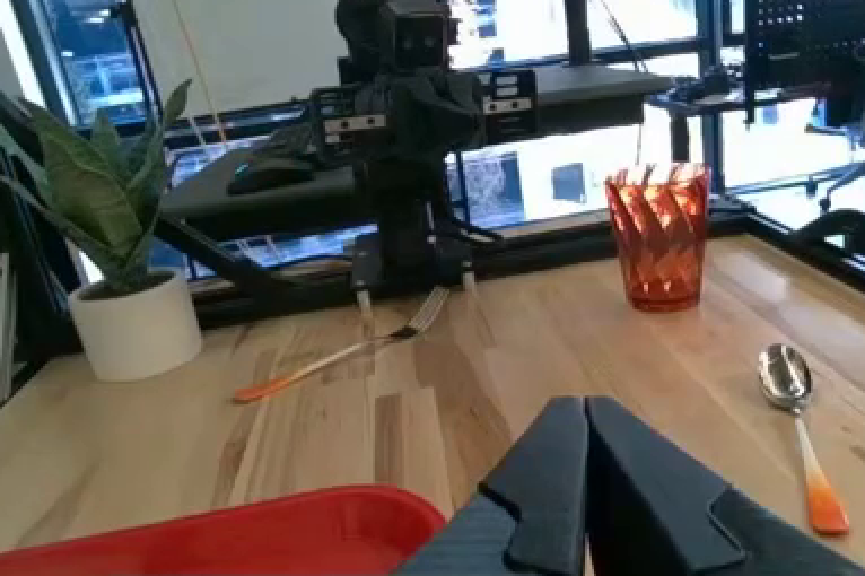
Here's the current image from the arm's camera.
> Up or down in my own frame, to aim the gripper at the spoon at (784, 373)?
down
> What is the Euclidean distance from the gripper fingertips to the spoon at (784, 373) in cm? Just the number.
40.6
